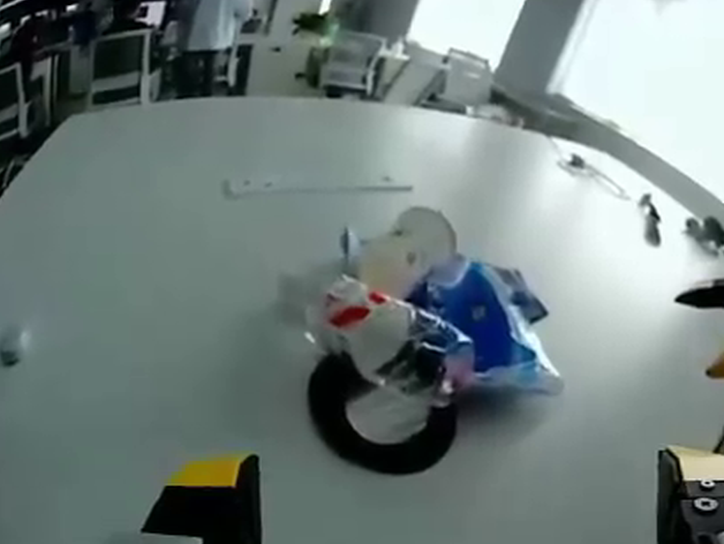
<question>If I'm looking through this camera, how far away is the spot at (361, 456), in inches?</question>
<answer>The spot at (361, 456) is at a depth of 9.0 in.</answer>
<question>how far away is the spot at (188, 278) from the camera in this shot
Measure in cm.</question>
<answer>From the viewpoint of this photo, the spot at (188, 278) is 34.7 cm away.</answer>
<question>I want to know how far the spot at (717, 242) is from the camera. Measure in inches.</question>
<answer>The range from the camera to the spot at (717, 242) is 35.8 in.</answer>
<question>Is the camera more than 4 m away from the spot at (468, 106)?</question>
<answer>No.</answer>
